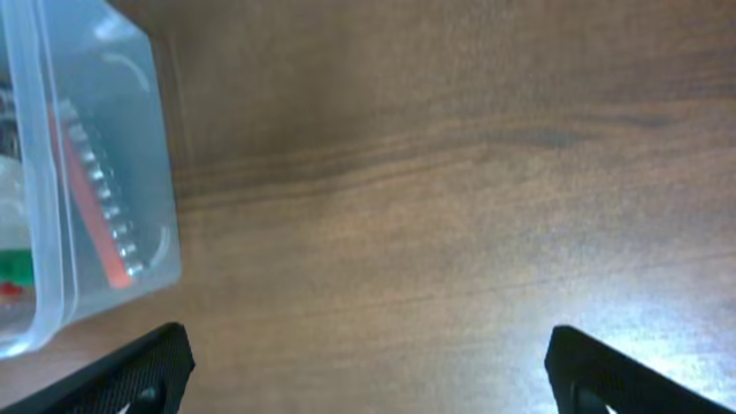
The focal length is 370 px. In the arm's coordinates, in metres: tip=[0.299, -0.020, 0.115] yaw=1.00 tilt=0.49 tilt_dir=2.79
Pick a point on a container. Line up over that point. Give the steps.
Container: pixel (75, 51)
Spot straight below the gripper: (390, 276)
Error right in the picture ≈ -0.209 m
Error up in the picture ≈ 0.144 m
Picture right, in the arm's axes = (cos(yaw), sin(yaw)) = (cos(1.00), sin(1.00)) = (0.540, 0.841)
Picture up, in the arm's axes = (-sin(yaw), cos(yaw)) = (-0.841, 0.540)
Move = error right * picture right + error up * picture up = -0.209 * (0.540, 0.841) + 0.144 * (-0.841, 0.540) = (-0.234, -0.098) m
Target = tip + move = (0.299, -0.020) + (-0.234, -0.098) = (0.065, -0.118) m
Distance to move = sqrt((-0.234)^2 + (-0.098)^2) = 0.254 m
Lined up before moving (within 0.02 m)? 0.254 >= 0.02, so no
